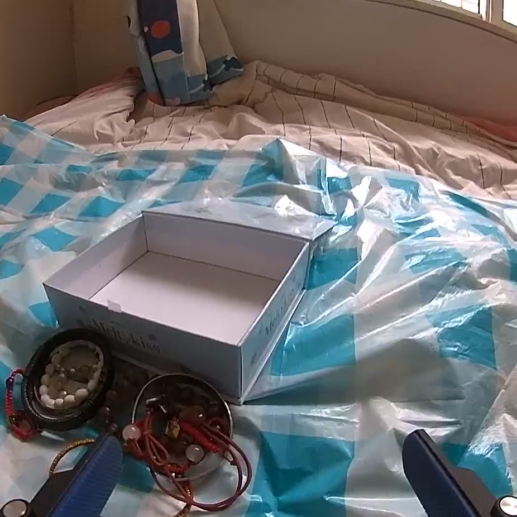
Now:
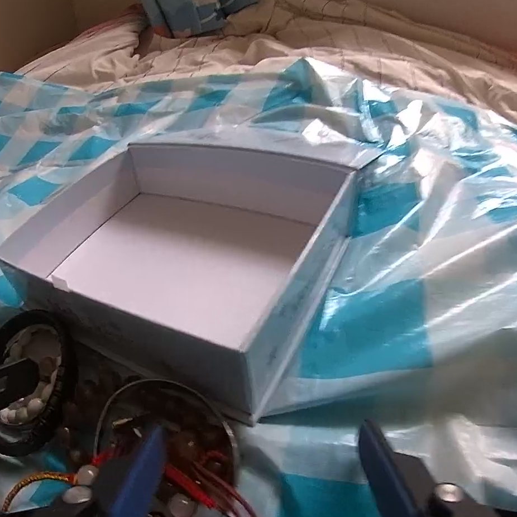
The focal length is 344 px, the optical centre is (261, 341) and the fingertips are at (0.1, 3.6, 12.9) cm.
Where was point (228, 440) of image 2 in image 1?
[226, 411]
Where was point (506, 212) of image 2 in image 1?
[425, 265]
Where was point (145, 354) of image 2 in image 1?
[166, 359]
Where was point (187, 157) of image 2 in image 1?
[188, 226]
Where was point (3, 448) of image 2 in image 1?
[50, 425]
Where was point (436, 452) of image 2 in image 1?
[362, 419]
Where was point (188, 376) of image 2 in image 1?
[197, 371]
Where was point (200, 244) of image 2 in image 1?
[198, 290]
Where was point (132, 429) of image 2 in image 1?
[159, 406]
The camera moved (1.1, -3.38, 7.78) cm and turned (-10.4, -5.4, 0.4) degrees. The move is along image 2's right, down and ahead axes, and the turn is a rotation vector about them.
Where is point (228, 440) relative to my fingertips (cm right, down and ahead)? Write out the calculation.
Match in image 1: (226, 411)
Lens distortion: small
With the camera's turn undone = (226, 411) rotated by (10.4, 5.4, -0.4) degrees = (259, 348)
Shift in y = 348 − 440 = -92 px
Pixels from centre = 348 − 341 = 7 px
Depth = (focal length × move down − pixels from centre × move ahead) / shift = (344 × (-3.38) − 7 × 7.78) / (-92) = (-1162.72 − 54.46) / (-92) = -1217.18 / (-92) = 13.2 cm
Right of the camera ≈ -1.3 cm
Down from the camera ≈ 4.0 cm
Offset = (right, down, depth) − fingertips = (-1.3, 4.0, 13.2) − (0.1, 3.6, 12.9) = (-1.4, 0.4, 0.3) cm
Between the fingers? yes
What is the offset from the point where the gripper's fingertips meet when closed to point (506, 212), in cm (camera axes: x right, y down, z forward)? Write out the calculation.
Match in image 1: (425, 265)
Lens distortion: too large to triangulate
Estimated depth ≈ 17.6 cm
Right of the camera ≈ 16.5 cm
Down from the camera ≈ -8.6 cm
Offset = (right, down, depth) − fingertips = (16.5, -8.6, 17.6) − (0.1, 3.6, 12.9) = (16.4, -12.2, 4.7) cm
Between the fingers? no
